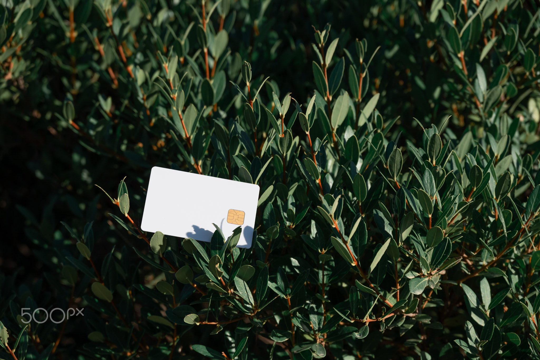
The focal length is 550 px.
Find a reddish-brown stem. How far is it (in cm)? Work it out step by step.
Location: (328, 100)
Opposite edges: (322, 44), (338, 159)
Size in the image = √((338 - 322)² + (159 - 44)²) = 116 px
Actual size ≈ 9.9 cm
Distance = focal length × actual size / size in the image = 550 × 9.9 / 116 = 46.9 cm
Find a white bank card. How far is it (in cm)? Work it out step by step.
Location: (199, 205)
Opposite edges: (146, 199), (255, 212)
Size in the image = √((255 - 146)² + (212 - 199)²) = 110 px
Actual size ≈ 8.5 cm
Distance = focal length × actual size / size in the image = 550 × 8.5 / 110 = 42.5 cm
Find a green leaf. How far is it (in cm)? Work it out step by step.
Location: (262, 284)
Opposite edges: (259, 302), (265, 266)
Size in the image = √((265 - 259)² + (302 - 266)²) = 36 px
Actual size ≈ 2.8 cm
Distance = focal length × actual size / size in the image = 550 × 2.8 / 36 = 42.8 cm
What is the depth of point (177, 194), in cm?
42.4
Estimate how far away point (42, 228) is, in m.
0.59
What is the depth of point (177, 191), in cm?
42.4
